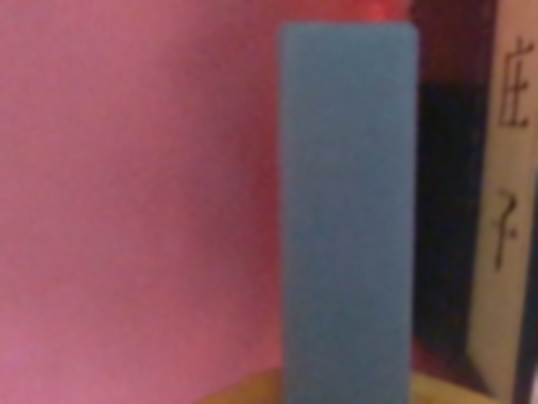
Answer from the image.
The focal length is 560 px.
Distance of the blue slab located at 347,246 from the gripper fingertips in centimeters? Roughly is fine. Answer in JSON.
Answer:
{"estimate_cm": 5}
